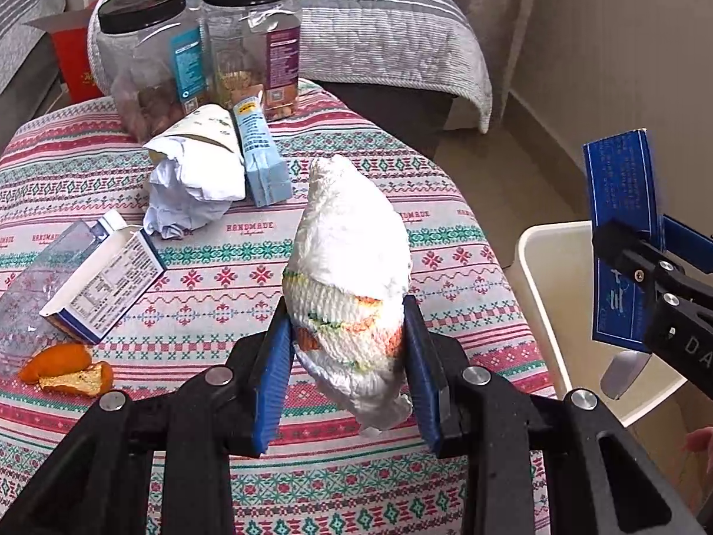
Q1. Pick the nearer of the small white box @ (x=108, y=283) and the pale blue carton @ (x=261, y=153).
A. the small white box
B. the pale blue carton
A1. A. the small white box

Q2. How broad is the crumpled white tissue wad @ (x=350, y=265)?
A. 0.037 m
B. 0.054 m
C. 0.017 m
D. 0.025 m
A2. A. 0.037 m

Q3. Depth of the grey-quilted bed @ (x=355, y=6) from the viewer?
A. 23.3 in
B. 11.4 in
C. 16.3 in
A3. C. 16.3 in

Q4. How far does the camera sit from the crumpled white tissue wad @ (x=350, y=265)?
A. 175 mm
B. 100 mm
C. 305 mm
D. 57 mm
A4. B. 100 mm

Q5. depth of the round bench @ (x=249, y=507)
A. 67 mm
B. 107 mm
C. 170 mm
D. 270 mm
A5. C. 170 mm

